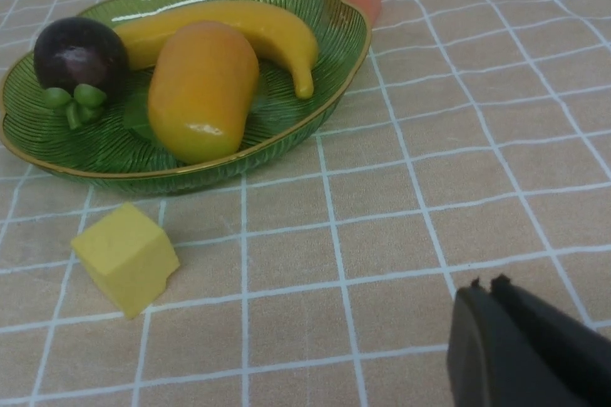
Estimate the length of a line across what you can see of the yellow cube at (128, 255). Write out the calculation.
True span ≈ 4.7 cm
Endpoints: (102, 218), (157, 296)
Span in the image = √((157 - 102)² + (296 - 218)²) = 95 px
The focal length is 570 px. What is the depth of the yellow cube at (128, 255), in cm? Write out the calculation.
Distance = focal length · true span / span in the image = 570 · 4.7 / 95 = 28.2 cm
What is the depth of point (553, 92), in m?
0.35
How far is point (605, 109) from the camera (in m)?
0.33
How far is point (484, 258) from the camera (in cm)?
26.7
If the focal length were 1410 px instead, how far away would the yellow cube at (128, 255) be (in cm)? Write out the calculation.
Distance = focal length · true span / span in the image = 1410 · 4.7 / 95 = 69.8 cm
